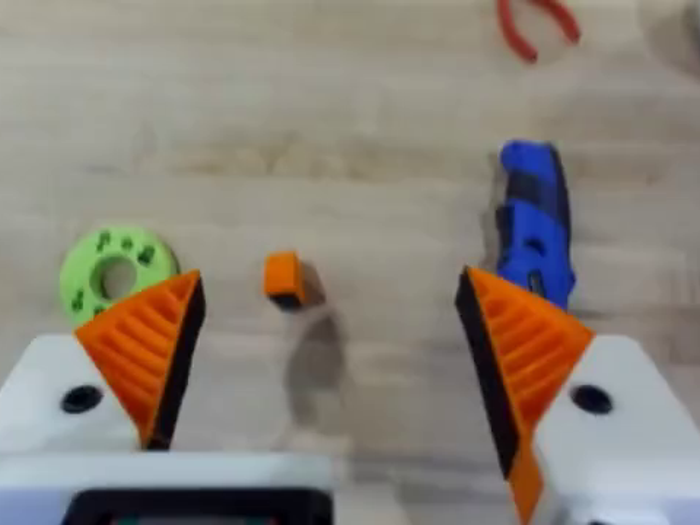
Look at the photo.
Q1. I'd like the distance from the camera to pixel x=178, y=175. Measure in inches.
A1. 17.7 inches.

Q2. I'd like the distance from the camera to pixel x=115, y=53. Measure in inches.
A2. 18.9 inches.

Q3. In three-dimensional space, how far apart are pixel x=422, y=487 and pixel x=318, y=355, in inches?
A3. 4.8 inches.

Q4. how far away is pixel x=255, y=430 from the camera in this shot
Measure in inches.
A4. 15.8 inches.

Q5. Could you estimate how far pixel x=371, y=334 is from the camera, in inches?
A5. 16.4 inches.

